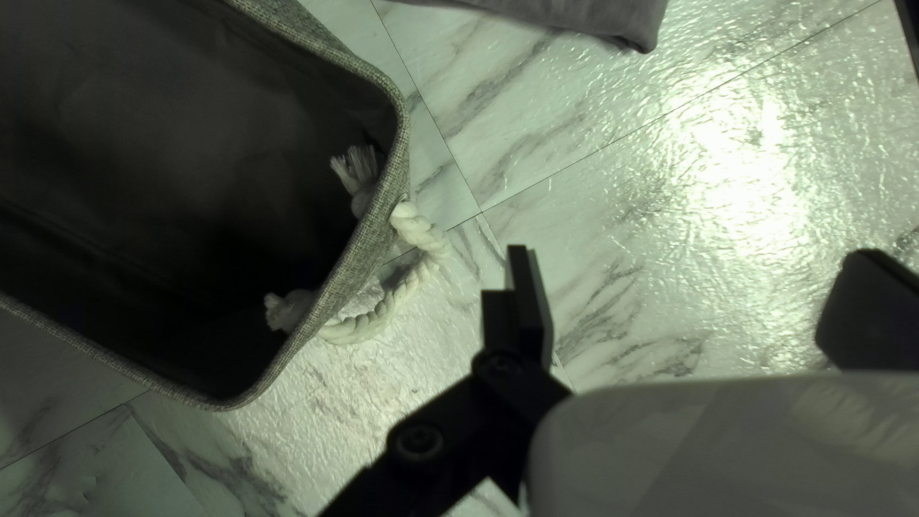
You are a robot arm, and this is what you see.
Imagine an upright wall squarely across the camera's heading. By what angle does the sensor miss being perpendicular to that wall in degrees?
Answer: 12°
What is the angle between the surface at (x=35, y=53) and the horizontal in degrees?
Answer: 2°
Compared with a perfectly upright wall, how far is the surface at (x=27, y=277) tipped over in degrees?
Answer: 3°
